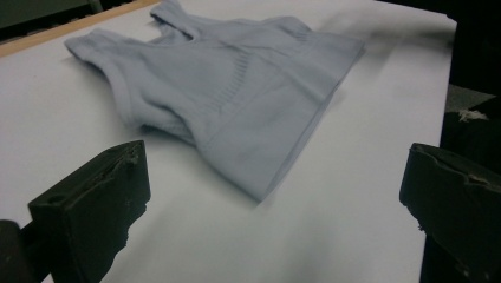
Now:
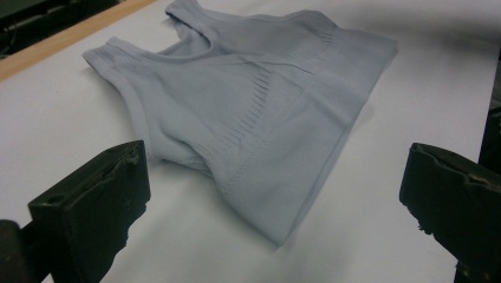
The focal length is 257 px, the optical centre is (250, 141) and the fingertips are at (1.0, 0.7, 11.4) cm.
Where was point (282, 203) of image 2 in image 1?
[262, 163]
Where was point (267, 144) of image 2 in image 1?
[246, 111]
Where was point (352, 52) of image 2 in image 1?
[325, 48]
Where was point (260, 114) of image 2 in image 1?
[240, 87]
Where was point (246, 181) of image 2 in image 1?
[226, 140]
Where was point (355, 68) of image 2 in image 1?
[327, 60]
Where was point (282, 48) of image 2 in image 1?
[261, 41]
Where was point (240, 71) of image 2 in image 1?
[221, 53]
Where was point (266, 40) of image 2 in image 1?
[245, 36]
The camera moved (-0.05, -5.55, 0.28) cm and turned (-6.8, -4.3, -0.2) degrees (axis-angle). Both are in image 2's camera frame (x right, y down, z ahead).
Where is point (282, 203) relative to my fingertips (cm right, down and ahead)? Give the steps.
Same point in image 1: (262, 163)
Lens distortion: small
Corrected for the turn = (262, 163) rotated by (6.8, 4.3, 0.2) degrees = (281, 133)
Parallax in y = 133 - 203 = -70 px
Pixels from centre = 133 - 141 = -8 px
Depth = (focal length × move down - pixels from centre × move ahead) / parallax = (257 × (-5.55) - (-8) × 0.28) / (-70) = (-1426.35 - (-2.24)) / (-70) = -1424.11 / (-70) = 20.3 cm
Right of the camera = (x - centre x) × depth / focal length = (282 - 250) × 20.3 / 257 = 2.5 cm
Down from the camera = (y - centre y) × depth / focal length = (203 - 141) × 20.3 / 257 = 4.9 cm
Offset = (right, down, depth) - fingertips = (2.5, 4.9, 20.3) - (1.0, 0.7, 11.4) = (1.5, 4.2, 8.9) cm
Between the fingers? no
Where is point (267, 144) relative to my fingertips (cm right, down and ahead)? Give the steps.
Same point in image 1: (246, 111)
Lens distortion: small
Corrected for the turn = (246, 111) rotated by (6.8, 4.3, 0.2) degrees = (266, 79)
Parallax in y = 79 - 144 = -65 px
Pixels from centre = 79 - 141 = -62 px
Depth = (focal length × move down - pixels from centre × move ahead) / parallax = (257 × (-5.55) - (-62) × 0.28) / (-65) = (-1426.35 - (-17.36)) / (-65) = -1408.99 / (-65) = 21.7 cm
Right of the camera = (x - centre x) × depth / focal length = (267 - 250) × 21.7 / 257 = 1.4 cm
Down from the camera = (y - centre y) × depth / focal length = (144 - 141) × 21.7 / 257 = 0.3 cm
Offset = (right, down, depth) - fingertips = (1.4, 0.3, 21.7) - (1.0, 0.7, 11.4) = (0.4, -0.4, 10.3) cm
Between the fingers? no
